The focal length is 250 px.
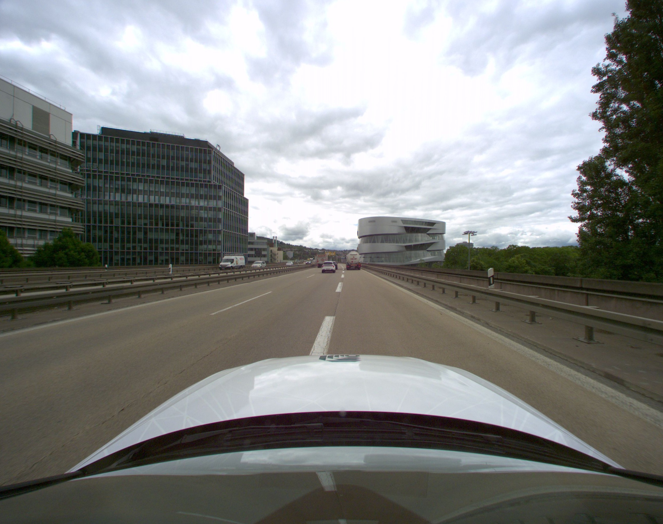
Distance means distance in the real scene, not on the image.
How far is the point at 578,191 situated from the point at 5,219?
65118 millimetres

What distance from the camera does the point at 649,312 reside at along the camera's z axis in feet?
14.1

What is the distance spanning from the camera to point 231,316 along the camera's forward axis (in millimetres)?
7225

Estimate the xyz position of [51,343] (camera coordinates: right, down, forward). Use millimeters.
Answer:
(-5731, 1651, 4985)

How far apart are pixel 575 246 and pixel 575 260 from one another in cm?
91

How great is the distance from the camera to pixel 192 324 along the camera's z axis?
627cm

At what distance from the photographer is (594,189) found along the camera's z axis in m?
13.7

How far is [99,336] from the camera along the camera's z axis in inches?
212

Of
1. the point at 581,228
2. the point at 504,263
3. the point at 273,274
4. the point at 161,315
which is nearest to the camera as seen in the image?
the point at 161,315

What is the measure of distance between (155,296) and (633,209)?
23288mm

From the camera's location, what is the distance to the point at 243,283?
1874 centimetres

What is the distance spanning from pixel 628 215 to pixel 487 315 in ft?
42.9

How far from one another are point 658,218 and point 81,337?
2176 cm

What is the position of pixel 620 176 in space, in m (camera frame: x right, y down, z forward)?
(15.85, -4.64, 13.82)

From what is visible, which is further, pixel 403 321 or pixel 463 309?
pixel 463 309

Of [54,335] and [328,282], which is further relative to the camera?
[328,282]

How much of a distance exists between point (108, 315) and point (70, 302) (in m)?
2.48

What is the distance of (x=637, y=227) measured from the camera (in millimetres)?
12046

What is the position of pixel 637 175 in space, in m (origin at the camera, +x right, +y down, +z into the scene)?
(15.58, -4.35, 12.82)

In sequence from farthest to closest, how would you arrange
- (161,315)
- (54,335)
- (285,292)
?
(285,292) → (161,315) → (54,335)

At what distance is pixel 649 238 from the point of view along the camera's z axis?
39.3 ft

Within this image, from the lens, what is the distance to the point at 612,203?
13.4 metres

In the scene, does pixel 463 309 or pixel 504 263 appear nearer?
pixel 463 309
